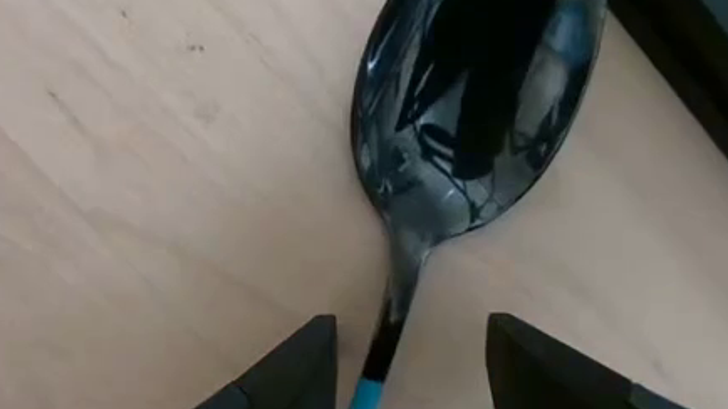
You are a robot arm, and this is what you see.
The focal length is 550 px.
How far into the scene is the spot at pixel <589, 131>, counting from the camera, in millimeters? Roughly 119 millimeters.
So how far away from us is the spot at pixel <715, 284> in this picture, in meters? Roughly 0.121 meters.
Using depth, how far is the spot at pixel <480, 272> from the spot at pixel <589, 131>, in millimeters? Roughly 39 millimeters.
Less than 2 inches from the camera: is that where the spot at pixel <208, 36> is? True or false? False.
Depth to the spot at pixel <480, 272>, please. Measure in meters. Roughly 0.114 meters.
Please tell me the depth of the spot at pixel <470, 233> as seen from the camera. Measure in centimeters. Roughly 11.5 centimeters.
